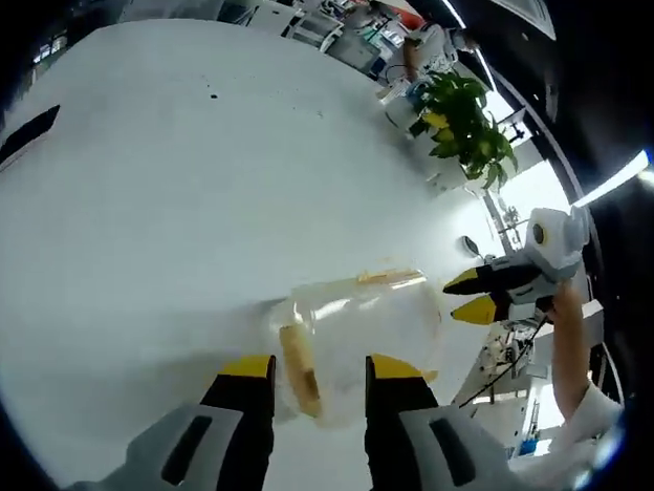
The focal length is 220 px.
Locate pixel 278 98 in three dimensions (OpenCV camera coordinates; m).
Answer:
(-0.094, -0.290, 0.359)

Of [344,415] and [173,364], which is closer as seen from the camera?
[173,364]

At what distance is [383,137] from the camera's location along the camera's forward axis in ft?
1.76

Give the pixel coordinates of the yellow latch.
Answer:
(300,369)

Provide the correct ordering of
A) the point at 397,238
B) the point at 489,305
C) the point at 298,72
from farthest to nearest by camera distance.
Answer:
1. the point at 298,72
2. the point at 397,238
3. the point at 489,305

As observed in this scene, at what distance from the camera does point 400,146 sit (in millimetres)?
591

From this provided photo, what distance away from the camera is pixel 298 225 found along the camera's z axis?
0.26 metres

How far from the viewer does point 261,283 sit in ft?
0.67

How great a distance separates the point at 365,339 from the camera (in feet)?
0.79

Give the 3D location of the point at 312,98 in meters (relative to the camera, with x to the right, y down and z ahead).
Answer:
(-0.031, -0.343, 0.433)

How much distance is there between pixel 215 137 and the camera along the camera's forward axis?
24.0 cm

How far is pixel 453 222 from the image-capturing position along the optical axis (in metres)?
0.57

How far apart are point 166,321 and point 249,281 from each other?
88 millimetres

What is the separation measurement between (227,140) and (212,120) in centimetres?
5.1

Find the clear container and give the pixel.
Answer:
[362,334]

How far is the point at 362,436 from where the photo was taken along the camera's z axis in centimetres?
17.9

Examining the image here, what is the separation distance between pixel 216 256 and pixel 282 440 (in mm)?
185

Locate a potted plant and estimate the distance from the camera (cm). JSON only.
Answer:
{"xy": [463, 122], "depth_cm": 42.5}

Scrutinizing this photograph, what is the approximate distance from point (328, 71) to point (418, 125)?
372 mm

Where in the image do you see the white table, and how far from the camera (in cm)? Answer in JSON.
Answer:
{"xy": [178, 204], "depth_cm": 18.4}

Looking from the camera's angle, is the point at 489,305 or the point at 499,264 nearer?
the point at 489,305
